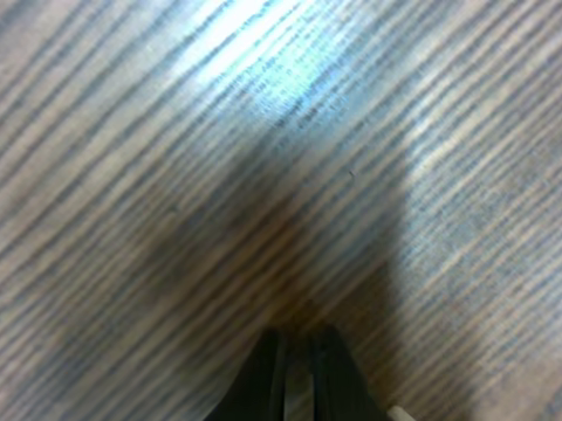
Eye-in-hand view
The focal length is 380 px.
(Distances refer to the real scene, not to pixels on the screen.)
The direct distance between pixel <228, 21> and pixel <132, 52> works out to 2.3 cm.
The distance from the camera to pixel <228, 21> is 8.6 cm.
The real-world distance between pixel <84, 167> and pixel <207, 345> is approximately 5.3 cm.
The depth of pixel <315, 171> is 9.1 cm.
